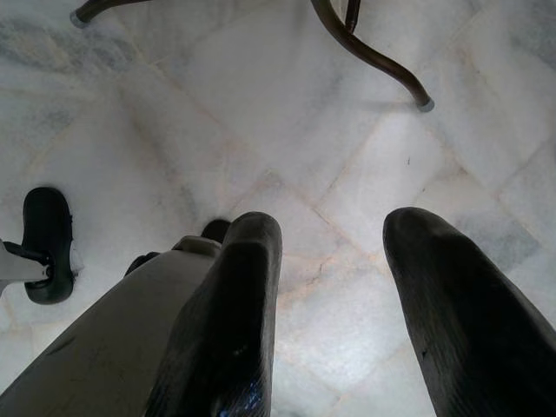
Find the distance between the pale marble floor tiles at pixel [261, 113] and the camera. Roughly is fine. 63 cm
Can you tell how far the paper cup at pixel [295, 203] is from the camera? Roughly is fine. I can't spot any paper cup.
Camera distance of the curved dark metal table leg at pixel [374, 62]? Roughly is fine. 54 cm
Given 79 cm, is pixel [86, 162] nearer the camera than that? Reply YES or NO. YES
